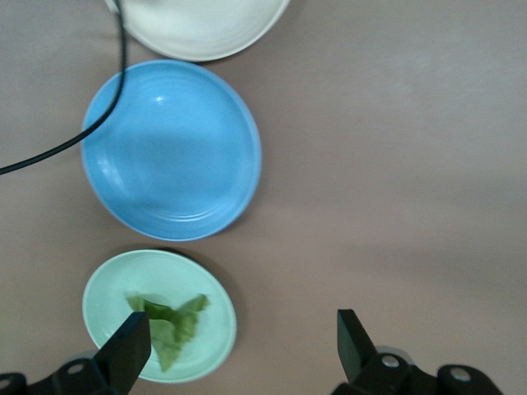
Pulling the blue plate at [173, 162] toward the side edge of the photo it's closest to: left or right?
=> left
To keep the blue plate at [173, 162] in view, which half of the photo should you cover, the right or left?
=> right
